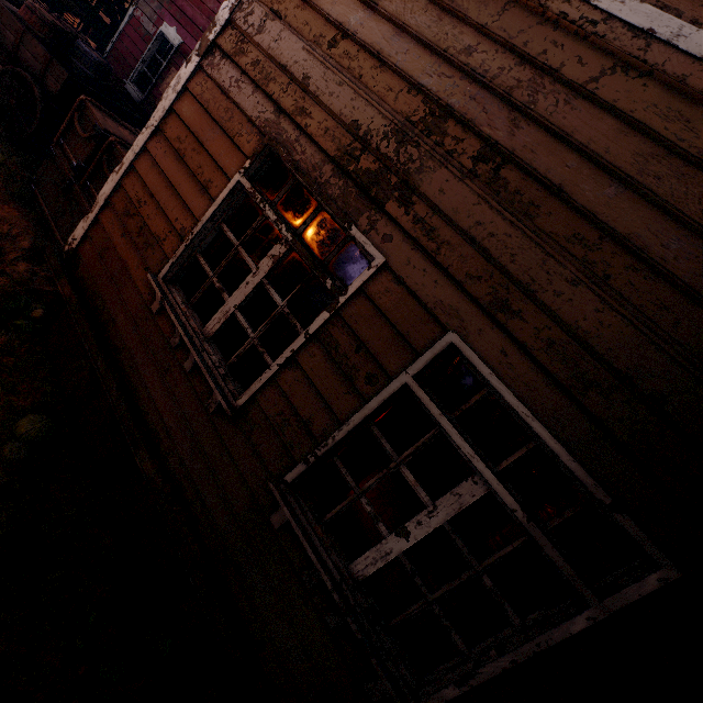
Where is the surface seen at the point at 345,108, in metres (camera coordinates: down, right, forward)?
(-1.63, -0.04, 2.36)

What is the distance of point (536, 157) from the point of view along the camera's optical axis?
185 cm

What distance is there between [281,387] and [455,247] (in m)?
1.41

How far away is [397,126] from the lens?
2191mm

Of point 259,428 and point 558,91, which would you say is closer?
point 558,91

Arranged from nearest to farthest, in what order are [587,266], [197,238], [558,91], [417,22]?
1. [587,266]
2. [558,91]
3. [417,22]
4. [197,238]

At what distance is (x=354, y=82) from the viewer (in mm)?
2371

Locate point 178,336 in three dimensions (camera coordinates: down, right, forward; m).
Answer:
(-0.12, -1.37, 2.79)

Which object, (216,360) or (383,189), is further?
(216,360)

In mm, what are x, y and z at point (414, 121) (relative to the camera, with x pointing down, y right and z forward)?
(-1418, 389, 2166)

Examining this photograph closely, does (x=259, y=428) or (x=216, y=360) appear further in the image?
(x=216, y=360)

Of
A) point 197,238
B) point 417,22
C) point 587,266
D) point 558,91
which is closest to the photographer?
point 587,266

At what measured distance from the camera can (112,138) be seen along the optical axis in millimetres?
4883

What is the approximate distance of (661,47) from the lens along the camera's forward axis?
5.46ft

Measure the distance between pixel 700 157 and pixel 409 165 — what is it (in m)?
1.36

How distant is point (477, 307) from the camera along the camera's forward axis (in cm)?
192

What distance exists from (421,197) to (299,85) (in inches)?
54.1

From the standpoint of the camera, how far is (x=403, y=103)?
2207mm

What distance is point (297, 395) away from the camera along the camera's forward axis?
7.68 ft

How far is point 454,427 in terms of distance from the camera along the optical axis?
1.88m

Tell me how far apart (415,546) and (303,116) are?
5009 millimetres

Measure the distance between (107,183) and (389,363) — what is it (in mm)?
3373

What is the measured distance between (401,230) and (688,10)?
1.60 meters
